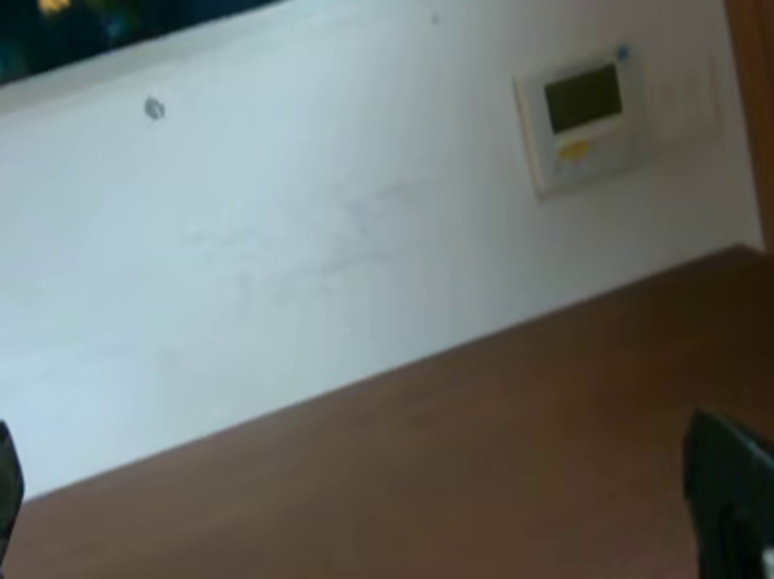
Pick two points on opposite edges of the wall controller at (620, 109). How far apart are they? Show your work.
Actual span ~ 11.9 cm
Opposite edges: (604, 55), (636, 163)
Span in pixels = sqrt((636 - 604)**2 + (163 - 55)**2) = 113 px
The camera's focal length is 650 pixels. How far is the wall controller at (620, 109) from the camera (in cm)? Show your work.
Distance = focal length * actual span / span in pixels = 650 * 11.9 / 113 = 68.5 cm
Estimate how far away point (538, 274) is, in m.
0.693
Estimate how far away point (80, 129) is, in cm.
57.9
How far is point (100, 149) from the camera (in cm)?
58.7
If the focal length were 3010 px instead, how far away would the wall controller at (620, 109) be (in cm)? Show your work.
Distance = focal length * actual span / span in pixels = 3010 * 11.9 / 113 = 317.0 cm
